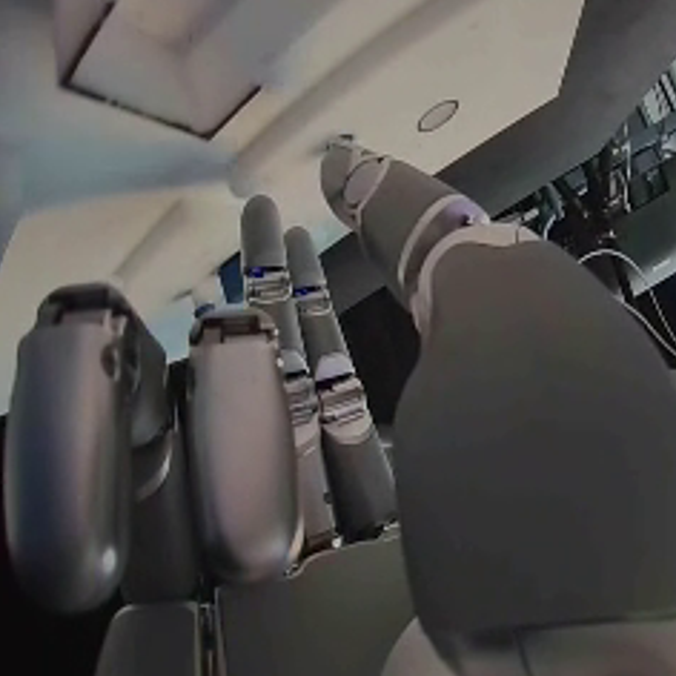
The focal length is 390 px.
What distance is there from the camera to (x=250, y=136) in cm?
12.7

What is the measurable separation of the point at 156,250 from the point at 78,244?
0.034 m

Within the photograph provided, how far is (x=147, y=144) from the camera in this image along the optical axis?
104mm

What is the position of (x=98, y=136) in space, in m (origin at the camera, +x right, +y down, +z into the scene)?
(-0.066, -0.041, 0.089)

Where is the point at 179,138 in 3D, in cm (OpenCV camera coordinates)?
(-5.1, -4.8, 10.9)

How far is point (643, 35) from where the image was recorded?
0.585ft

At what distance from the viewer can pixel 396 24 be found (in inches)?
4.01

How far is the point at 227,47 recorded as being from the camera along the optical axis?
0.066 meters

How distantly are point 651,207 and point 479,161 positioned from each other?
4.565 feet

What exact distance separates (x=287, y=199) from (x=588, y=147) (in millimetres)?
503

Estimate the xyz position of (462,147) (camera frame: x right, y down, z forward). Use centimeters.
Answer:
(8.0, -10.2, 23.3)

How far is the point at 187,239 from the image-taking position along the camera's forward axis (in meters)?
0.160

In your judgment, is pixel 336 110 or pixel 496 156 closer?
pixel 336 110

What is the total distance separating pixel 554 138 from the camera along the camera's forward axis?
0.330 metres

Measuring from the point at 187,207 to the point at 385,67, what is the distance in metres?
0.085

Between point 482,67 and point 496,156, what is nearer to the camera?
point 482,67

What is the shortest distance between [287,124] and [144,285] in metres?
0.095

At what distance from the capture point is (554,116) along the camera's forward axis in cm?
26.5

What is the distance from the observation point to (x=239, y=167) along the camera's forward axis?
0.136 meters

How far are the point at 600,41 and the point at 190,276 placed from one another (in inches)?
10.26
